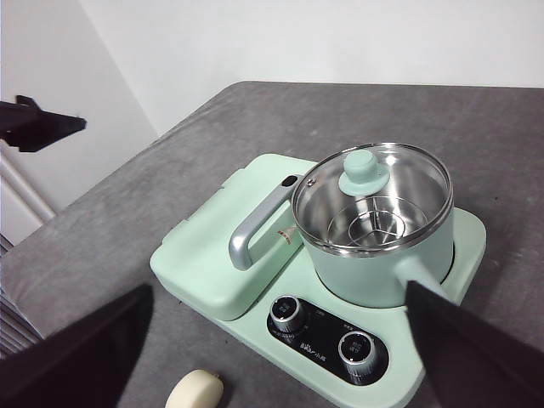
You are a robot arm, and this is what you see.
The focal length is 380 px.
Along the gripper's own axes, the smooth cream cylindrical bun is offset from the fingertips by 8.2 centimetres left, 25.1 centimetres down and 19.5 centimetres forward.
